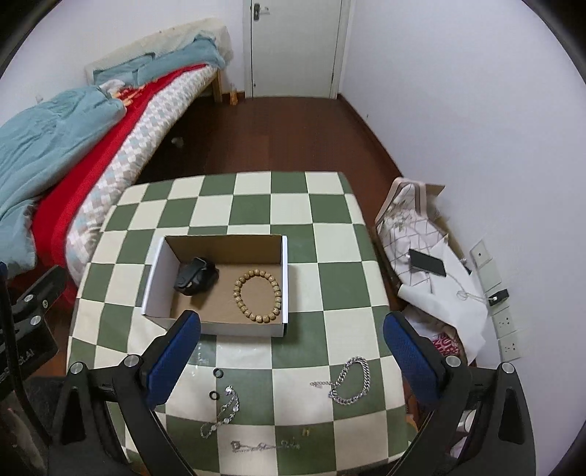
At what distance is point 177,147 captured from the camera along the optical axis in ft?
4.348

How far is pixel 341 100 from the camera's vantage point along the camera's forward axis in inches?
73.62

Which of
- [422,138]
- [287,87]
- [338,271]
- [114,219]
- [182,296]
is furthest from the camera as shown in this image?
[287,87]

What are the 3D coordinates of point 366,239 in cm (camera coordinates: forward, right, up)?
(39.2, 13.4, 1.7)

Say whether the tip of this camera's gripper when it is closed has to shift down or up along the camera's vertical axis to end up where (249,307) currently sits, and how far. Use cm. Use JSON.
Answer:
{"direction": "down", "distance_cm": 4.6}

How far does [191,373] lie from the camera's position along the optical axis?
0.830 ft

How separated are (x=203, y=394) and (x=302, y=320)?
0.574 ft

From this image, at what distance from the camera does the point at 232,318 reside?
0.303m

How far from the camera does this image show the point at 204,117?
160.6 cm

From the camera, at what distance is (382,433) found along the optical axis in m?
0.214

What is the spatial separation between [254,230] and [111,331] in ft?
1.019

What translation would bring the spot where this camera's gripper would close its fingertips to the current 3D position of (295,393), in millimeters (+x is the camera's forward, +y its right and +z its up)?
(120, 3, -150)

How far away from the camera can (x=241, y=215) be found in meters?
0.409

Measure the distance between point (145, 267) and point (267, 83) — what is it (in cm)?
217.9

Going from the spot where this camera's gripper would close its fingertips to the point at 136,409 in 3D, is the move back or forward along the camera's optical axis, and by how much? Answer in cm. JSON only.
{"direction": "back", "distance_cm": 8.9}

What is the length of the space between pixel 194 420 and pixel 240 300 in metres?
0.191

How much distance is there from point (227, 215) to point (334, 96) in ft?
7.290

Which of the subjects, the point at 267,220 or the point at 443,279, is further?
the point at 443,279

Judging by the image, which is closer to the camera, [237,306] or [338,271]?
[237,306]

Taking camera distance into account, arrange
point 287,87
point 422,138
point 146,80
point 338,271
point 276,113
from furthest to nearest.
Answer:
point 287,87 → point 276,113 → point 146,80 → point 422,138 → point 338,271

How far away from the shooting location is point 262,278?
0.339 m

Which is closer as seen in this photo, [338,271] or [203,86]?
[338,271]

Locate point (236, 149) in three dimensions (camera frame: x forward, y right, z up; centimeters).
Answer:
(130.2, -35.1, 63.1)

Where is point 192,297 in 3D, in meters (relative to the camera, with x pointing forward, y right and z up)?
(0.314, -0.149, -0.073)

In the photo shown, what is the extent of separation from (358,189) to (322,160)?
0.297m

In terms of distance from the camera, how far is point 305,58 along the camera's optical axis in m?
1.547

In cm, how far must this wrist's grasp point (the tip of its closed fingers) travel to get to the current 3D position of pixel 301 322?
18.8
